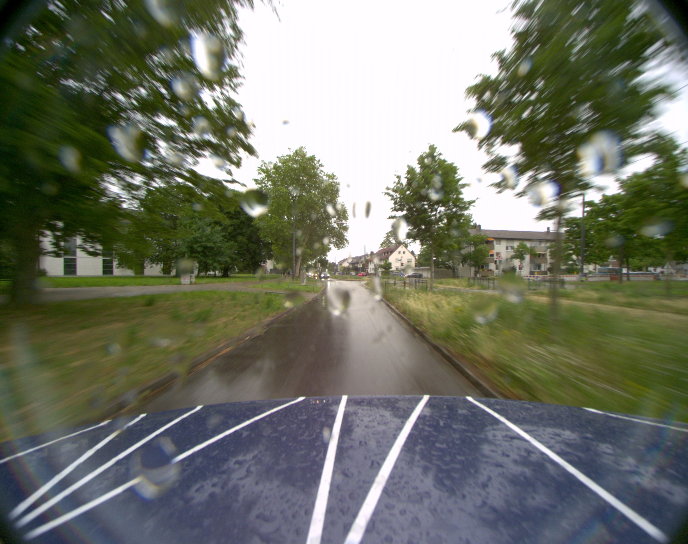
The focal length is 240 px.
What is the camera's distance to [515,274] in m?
51.2

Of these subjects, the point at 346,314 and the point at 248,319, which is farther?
the point at 346,314

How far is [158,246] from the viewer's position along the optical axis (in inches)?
351

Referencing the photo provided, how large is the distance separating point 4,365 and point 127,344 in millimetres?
1359

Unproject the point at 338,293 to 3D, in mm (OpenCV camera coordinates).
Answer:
(-541, 1460, 19063)

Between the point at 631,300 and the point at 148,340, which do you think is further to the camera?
the point at 631,300

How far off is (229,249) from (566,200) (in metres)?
35.8

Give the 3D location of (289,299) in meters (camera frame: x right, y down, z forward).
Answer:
(-3.00, 1.31, 13.00)

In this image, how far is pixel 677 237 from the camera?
32.6ft

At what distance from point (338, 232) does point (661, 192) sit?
34.7 m

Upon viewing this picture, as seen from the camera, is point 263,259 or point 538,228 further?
point 263,259

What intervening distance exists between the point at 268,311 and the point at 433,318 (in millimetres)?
5964

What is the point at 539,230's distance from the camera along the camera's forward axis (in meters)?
5.07

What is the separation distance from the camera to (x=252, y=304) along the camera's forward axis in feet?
34.3

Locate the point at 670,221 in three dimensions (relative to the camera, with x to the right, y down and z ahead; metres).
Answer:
(12.99, -2.11, 9.65)

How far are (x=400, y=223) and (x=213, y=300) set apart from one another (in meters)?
9.14

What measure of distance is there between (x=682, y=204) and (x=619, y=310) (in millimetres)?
5363

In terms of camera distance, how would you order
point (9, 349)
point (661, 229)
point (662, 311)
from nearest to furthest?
point (9, 349), point (662, 311), point (661, 229)

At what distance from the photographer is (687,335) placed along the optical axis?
19.8 feet

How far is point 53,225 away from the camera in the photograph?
14.2 feet

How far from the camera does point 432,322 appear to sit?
6126 millimetres

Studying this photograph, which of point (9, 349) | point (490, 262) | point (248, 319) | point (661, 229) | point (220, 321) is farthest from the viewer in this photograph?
point (490, 262)

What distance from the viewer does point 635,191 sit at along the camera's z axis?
409 inches
